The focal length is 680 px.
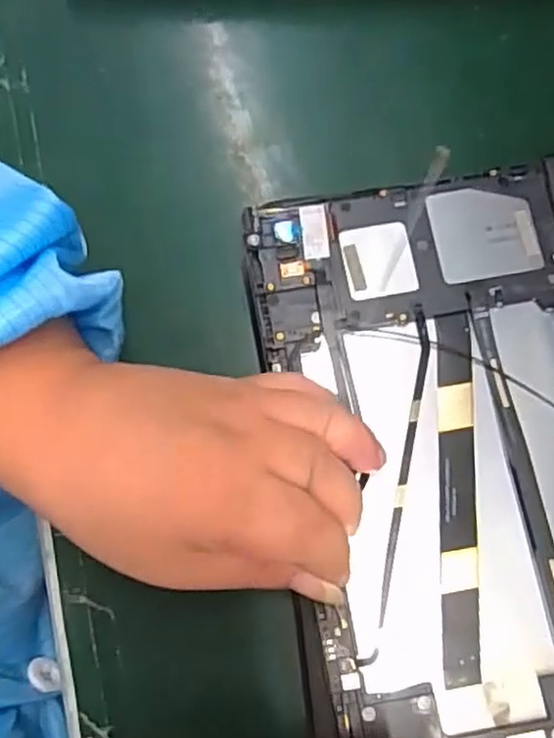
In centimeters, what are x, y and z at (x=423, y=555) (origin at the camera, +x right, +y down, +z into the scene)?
(5.5, 7.1, 24.4)

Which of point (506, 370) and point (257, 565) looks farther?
point (506, 370)

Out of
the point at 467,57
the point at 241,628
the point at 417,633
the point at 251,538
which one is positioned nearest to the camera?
the point at 251,538

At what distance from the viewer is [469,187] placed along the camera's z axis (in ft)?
0.994

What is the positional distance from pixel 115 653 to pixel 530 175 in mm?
259

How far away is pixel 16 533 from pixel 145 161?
7.40 inches

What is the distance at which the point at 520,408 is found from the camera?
0.265 m

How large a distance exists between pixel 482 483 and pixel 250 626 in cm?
11.0

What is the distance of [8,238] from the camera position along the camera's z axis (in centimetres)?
22.4

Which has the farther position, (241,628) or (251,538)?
(241,628)

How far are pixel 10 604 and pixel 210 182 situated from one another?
21.1cm

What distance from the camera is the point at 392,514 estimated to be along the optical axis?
251mm

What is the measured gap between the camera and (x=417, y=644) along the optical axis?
23.2 centimetres

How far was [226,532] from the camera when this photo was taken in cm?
20.8

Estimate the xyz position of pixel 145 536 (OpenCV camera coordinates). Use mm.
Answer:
(-42, 55, 213)

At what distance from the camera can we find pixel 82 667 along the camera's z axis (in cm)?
26.0

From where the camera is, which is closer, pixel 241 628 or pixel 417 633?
pixel 417 633

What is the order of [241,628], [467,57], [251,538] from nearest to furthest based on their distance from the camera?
1. [251,538]
2. [241,628]
3. [467,57]

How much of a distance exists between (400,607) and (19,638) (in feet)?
0.575

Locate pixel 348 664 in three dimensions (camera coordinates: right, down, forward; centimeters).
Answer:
(2.6, 10.8, 23.0)

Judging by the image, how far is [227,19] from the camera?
15.11 inches

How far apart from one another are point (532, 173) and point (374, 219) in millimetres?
68

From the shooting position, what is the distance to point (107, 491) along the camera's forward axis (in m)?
0.212
